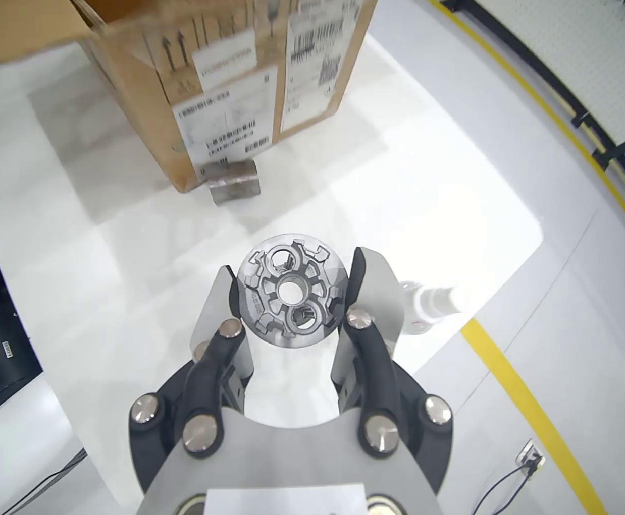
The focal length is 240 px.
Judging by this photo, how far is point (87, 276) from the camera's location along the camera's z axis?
0.23m

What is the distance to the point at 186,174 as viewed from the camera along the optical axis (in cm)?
24.3

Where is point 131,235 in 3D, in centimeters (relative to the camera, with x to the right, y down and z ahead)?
(-19.1, -2.0, 24.3)

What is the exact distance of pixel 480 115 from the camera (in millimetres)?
1354

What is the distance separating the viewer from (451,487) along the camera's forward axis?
0.76 meters

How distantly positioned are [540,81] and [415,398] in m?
2.40

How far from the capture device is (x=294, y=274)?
115 millimetres

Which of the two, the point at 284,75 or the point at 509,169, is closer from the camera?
the point at 284,75

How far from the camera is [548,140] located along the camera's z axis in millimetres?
1411

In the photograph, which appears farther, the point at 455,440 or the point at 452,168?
the point at 455,440

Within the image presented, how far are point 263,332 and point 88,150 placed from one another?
1.055 feet

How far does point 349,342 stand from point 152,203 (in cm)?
27.0

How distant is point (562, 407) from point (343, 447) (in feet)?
4.64

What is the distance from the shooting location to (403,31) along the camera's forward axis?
146.4 centimetres

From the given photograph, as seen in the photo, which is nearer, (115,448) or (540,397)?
(115,448)

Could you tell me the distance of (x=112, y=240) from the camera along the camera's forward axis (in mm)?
239

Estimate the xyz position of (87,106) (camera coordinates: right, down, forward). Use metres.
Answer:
(-0.281, -0.189, 0.273)

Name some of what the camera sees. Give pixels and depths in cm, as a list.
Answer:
- small grey metal block [233, 180]: 24.4 cm
